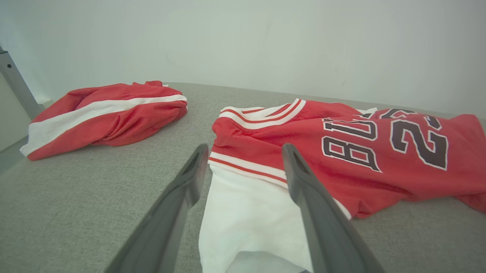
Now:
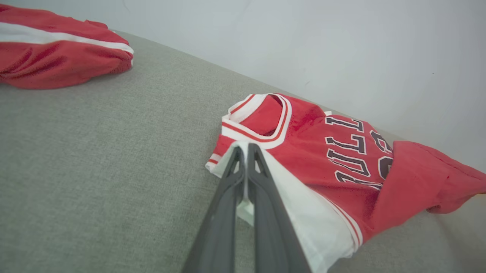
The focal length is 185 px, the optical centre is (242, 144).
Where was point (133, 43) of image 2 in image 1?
[183, 90]
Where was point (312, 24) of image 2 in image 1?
[336, 25]
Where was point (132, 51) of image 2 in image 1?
[185, 99]
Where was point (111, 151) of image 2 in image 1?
hidden
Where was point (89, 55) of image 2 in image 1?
[157, 111]
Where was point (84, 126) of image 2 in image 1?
[164, 167]
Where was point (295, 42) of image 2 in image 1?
[323, 47]
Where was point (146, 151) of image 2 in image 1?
[213, 179]
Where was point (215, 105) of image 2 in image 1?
hidden
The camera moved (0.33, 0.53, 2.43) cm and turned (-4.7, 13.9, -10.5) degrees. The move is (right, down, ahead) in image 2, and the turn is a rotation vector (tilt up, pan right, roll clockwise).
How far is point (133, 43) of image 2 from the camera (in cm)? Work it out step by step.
Match in image 1: (183, 90)
Lens distortion: small
With the camera's turn undone = (183, 90) rotated by (4.7, -13.9, 10.5) degrees = (140, 50)
Parallax in x = 140 - 133 = 7 px, too small to triangulate
Depth ~ 36.2 cm
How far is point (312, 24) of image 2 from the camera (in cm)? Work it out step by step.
Match in image 1: (336, 25)
Lens distortion: small
With the camera's turn undone = (336, 25) rotated by (4.7, -13.9, 10.5) degrees = (308, 31)
Parallax in y = 31 - 24 = 7 px, too small to triangulate
Depth ~ 51.7 cm
